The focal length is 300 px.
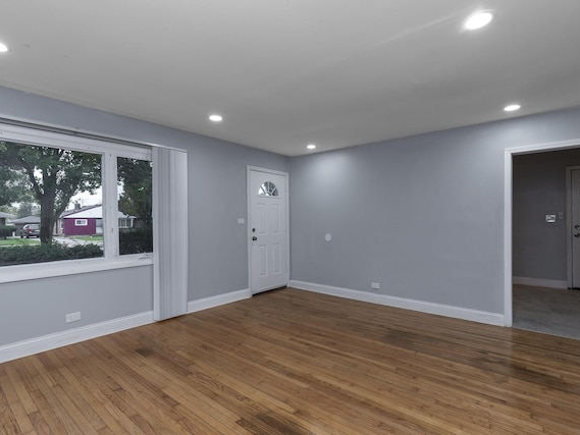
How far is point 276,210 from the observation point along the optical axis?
5956mm

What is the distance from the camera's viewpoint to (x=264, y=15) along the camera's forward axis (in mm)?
1909

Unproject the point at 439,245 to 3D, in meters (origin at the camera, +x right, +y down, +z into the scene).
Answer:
(2.17, 0.40, 4.38)

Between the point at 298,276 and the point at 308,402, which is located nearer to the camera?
the point at 308,402

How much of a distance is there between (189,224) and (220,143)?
1434 mm

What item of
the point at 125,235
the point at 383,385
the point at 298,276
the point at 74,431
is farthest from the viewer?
the point at 298,276

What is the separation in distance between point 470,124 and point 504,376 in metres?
3.06

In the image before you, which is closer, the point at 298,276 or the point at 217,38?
the point at 217,38

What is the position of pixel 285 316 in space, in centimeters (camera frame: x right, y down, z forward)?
(-6, 141, 434)

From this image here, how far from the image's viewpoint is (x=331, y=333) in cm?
367

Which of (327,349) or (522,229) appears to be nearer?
(327,349)

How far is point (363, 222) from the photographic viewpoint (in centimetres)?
518

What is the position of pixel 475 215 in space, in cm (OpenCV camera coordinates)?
(251, -3, 409)

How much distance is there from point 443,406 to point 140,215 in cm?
394

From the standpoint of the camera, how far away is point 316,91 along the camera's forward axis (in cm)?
304

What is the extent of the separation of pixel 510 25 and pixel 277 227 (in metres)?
4.56

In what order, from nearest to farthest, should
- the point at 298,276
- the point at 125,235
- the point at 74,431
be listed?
the point at 74,431
the point at 125,235
the point at 298,276

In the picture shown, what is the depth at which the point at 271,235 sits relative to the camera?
584cm

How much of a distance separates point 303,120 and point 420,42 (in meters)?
1.91

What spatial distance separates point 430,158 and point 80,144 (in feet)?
15.1

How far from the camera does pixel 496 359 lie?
2.96 meters

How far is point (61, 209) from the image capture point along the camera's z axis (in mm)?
3503

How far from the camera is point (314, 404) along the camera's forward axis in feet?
7.47
